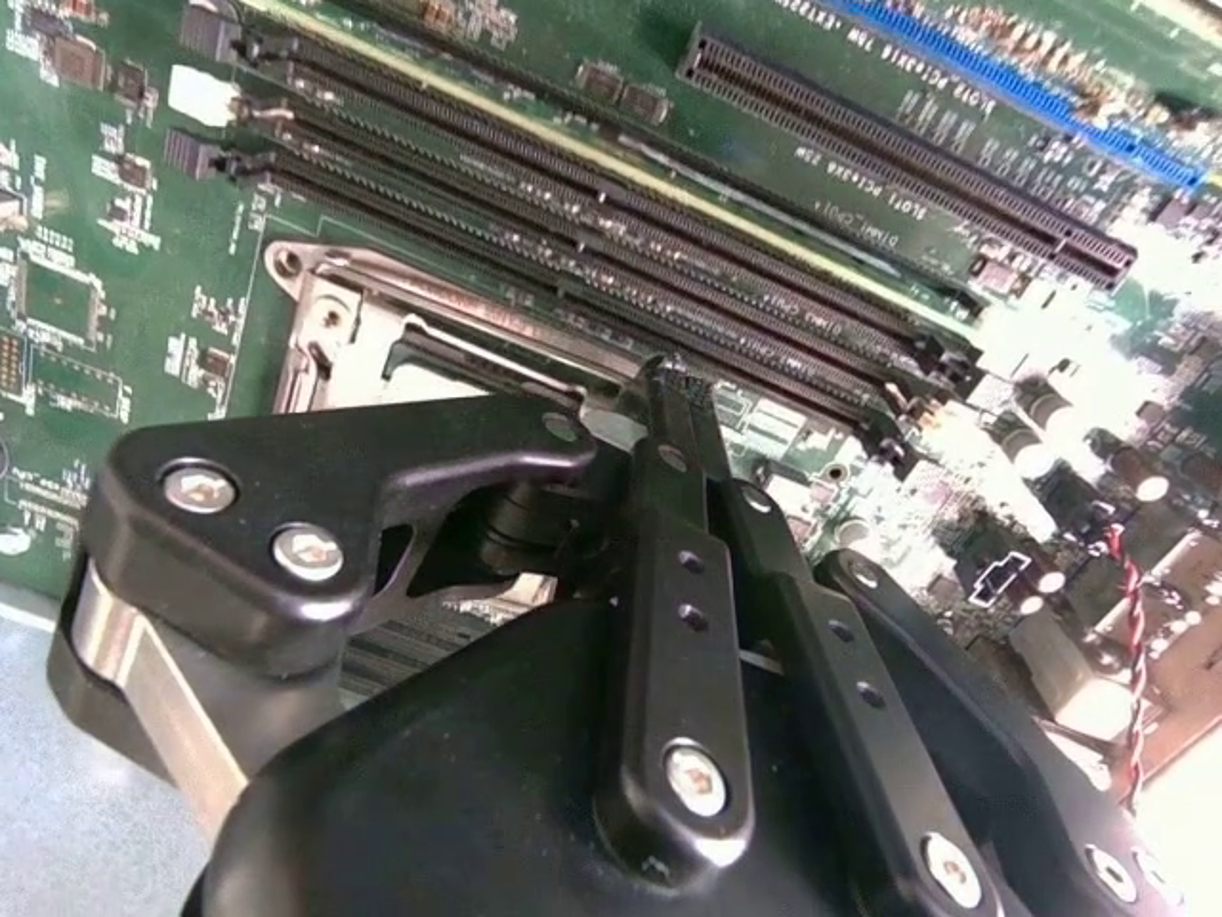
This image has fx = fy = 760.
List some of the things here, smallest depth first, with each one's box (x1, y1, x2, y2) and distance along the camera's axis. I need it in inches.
1. green motherboard: [0, 0, 1222, 638], 5.7 in
2. red white twisted wire: [1107, 525, 1149, 812], 6.0 in

